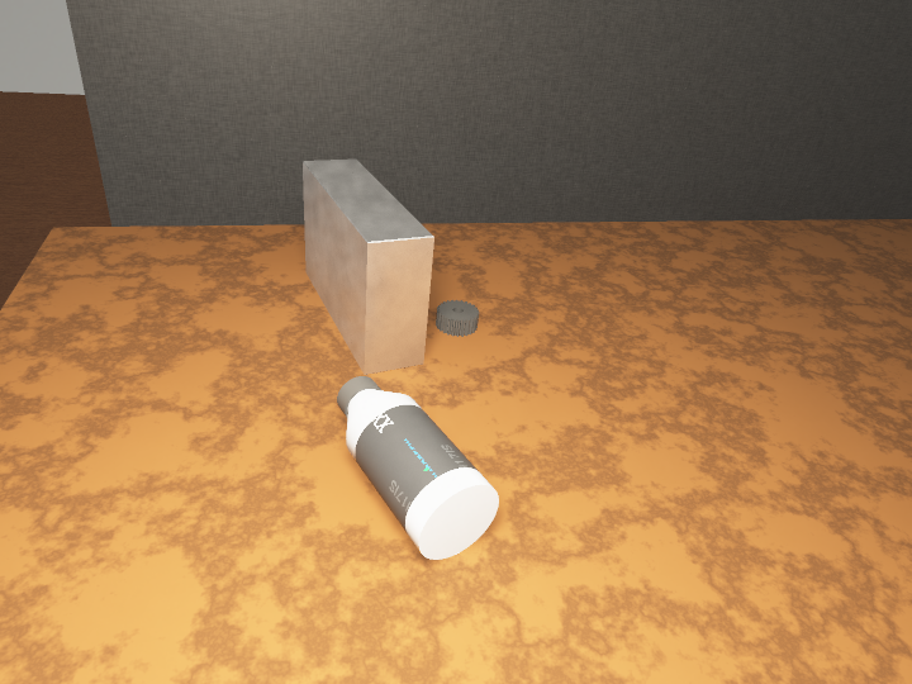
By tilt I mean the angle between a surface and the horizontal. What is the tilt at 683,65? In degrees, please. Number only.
90

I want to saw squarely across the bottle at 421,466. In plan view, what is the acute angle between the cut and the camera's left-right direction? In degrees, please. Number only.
37

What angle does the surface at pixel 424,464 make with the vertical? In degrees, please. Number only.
71

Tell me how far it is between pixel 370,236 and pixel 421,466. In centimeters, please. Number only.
18

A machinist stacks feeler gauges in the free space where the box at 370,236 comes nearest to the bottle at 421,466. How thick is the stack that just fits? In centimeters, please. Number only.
5

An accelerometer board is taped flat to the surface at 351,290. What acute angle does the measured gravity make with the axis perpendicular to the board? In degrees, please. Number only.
90

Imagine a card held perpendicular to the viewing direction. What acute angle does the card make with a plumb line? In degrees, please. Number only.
32

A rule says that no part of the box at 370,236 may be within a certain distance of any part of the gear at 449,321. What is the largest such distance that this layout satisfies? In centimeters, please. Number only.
3

